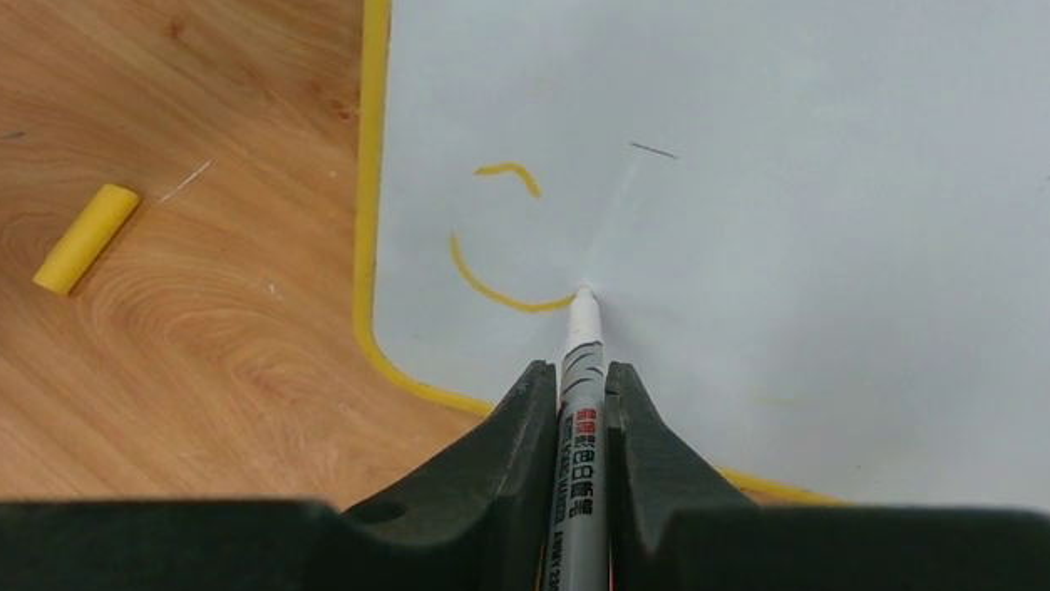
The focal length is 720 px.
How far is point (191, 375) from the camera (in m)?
0.246
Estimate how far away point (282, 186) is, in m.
0.268
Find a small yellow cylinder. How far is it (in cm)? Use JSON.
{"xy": [114, 203], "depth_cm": 25.0}
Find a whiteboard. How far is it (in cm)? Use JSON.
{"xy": [903, 133], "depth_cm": 15.9}
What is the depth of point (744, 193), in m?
0.174
